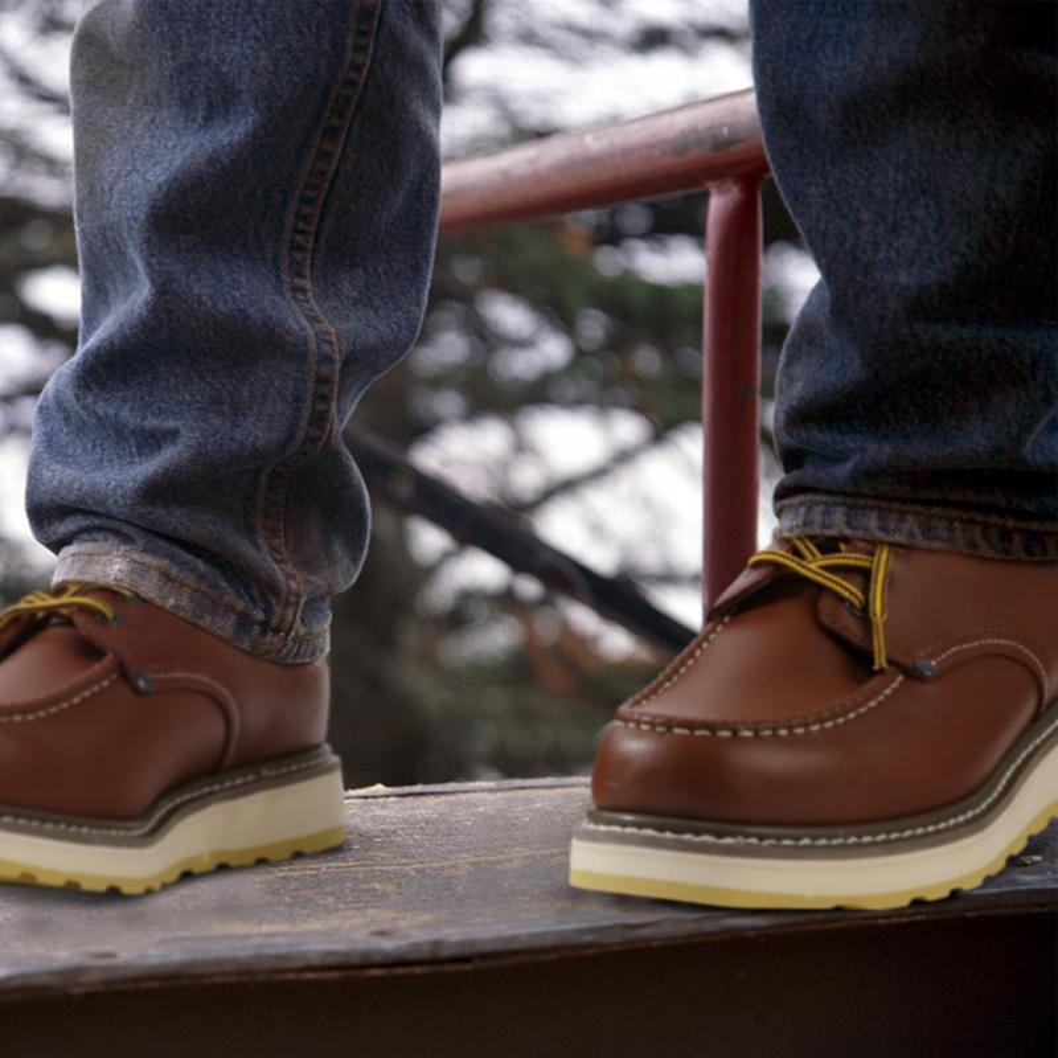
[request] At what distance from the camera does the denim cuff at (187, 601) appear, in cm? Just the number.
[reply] 119.0
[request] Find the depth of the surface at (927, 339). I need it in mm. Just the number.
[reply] 1135
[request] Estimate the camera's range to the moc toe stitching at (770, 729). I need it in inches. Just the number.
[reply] 43.5
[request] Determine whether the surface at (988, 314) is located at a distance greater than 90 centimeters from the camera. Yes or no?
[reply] Yes
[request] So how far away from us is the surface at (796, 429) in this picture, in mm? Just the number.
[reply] 1177
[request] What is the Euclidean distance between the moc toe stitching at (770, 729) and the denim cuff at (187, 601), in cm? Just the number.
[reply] 30.7
